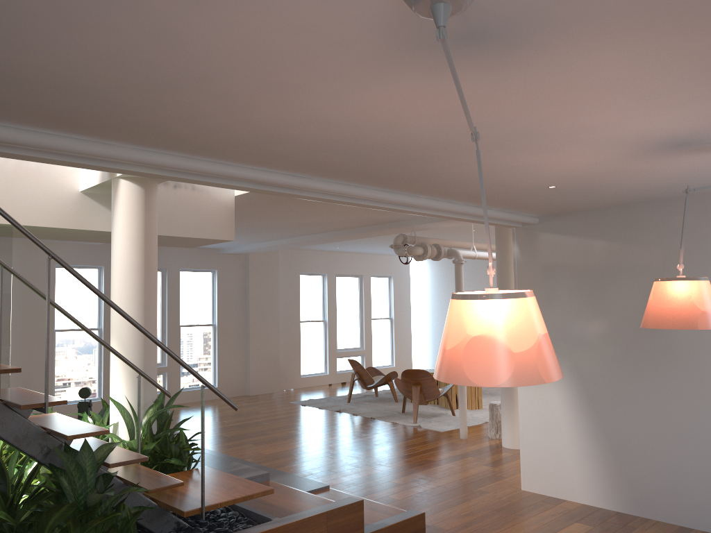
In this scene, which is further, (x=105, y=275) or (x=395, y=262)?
(x=395, y=262)

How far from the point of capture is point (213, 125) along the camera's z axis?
8.29 ft

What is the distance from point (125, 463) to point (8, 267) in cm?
131

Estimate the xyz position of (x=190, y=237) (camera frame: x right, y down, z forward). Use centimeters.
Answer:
(-152, -27, 567)

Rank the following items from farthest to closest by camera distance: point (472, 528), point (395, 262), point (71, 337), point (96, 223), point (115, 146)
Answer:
point (395, 262)
point (71, 337)
point (96, 223)
point (472, 528)
point (115, 146)

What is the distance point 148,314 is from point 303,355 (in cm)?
828

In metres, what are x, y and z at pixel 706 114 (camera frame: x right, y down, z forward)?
(1.43, -0.62, 2.50)

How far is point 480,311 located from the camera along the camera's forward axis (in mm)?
1630

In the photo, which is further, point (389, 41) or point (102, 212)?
point (102, 212)

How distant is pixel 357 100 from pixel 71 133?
4.12 ft

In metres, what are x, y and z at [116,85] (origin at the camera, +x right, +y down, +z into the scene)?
(-0.80, -0.61, 2.06)

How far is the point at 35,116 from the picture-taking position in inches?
93.3

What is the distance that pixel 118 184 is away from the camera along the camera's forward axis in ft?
14.8

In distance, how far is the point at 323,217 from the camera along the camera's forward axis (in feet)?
24.8

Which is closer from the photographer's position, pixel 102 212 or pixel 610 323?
pixel 610 323

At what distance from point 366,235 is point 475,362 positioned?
286 inches

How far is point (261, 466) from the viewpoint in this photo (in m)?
5.68

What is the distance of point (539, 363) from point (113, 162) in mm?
2210

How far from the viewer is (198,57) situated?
72.5 inches

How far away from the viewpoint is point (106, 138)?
268cm

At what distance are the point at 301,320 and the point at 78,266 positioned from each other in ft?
15.1

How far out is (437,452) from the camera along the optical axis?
264 inches

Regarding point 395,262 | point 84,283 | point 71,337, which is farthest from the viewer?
point 395,262
